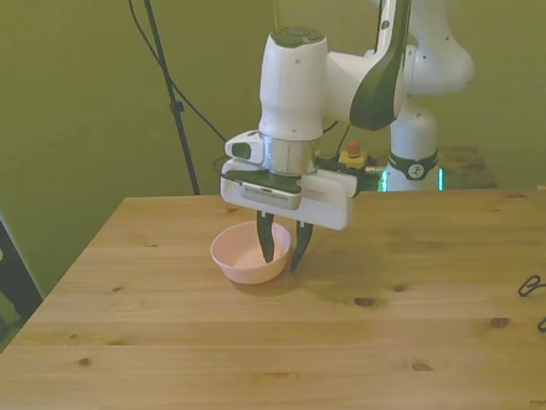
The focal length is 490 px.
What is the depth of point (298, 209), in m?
0.71
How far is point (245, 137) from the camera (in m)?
0.69
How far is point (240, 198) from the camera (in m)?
0.73
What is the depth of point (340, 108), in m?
0.68
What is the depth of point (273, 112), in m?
0.63
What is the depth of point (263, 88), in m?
0.63
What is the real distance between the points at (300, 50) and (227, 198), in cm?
25.3
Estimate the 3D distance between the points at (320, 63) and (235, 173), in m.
0.20
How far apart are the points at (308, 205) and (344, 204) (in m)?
0.05
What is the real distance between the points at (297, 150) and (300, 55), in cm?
12.0
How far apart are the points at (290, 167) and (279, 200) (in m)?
0.07
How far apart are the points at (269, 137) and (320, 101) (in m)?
0.08
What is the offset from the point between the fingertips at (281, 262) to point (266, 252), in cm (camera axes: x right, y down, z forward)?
-2.2, -1.6, -1.3
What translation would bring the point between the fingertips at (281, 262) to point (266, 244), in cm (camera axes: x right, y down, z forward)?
-2.0, -3.0, -2.0
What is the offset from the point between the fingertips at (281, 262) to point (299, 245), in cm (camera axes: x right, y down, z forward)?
3.3, -2.9, -3.9
